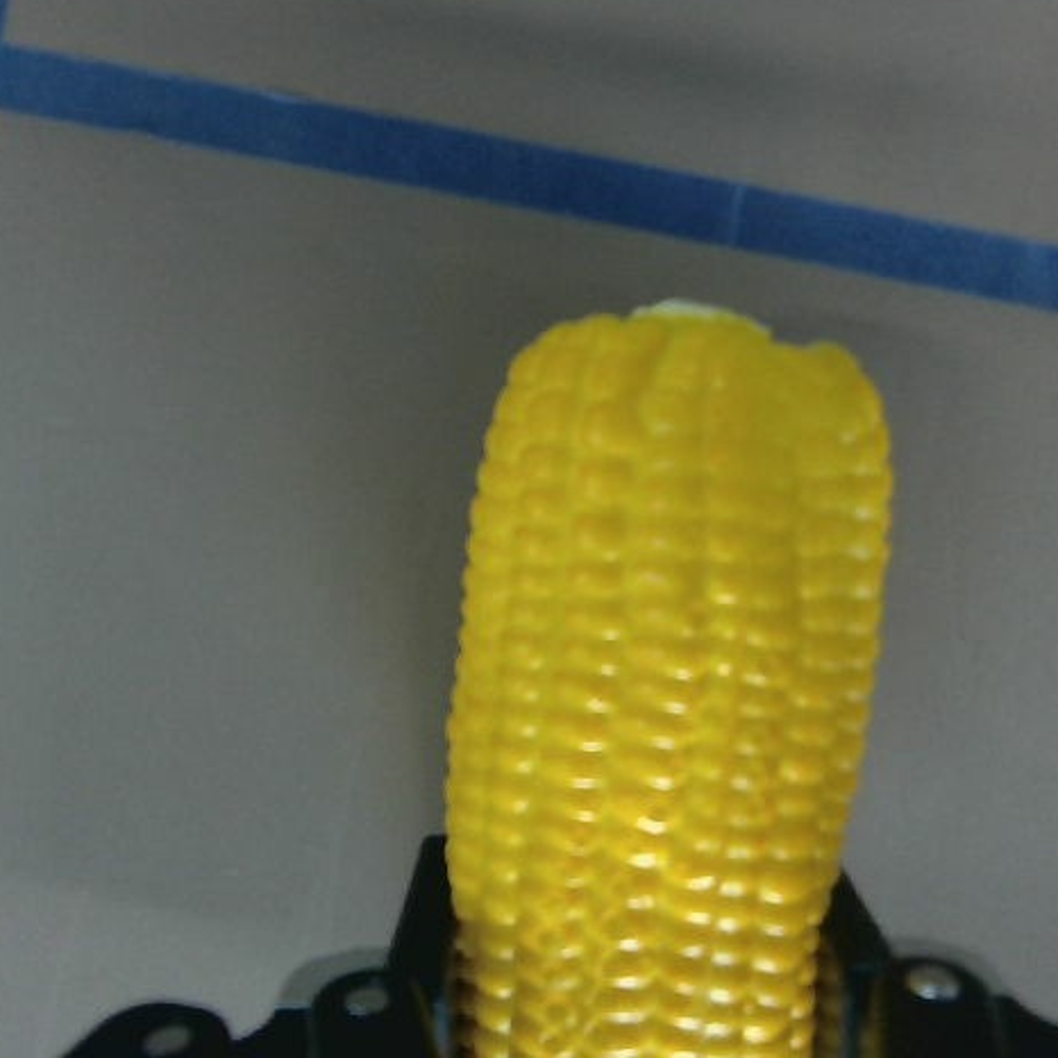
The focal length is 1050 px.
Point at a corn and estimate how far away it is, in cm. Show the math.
Location: (677, 541)
Endpoints: (457, 668), (868, 711)
Size in the image = sqrt((868 - 457)**2 + (711 - 668)**2) = 413 px
Real size ~ 4.9 cm
Depth = focal length * real size / size in the image = 1050 * 4.9 / 413 = 12.5 cm
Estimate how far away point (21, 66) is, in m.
0.155
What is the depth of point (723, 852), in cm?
11.7
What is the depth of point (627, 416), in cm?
11.9
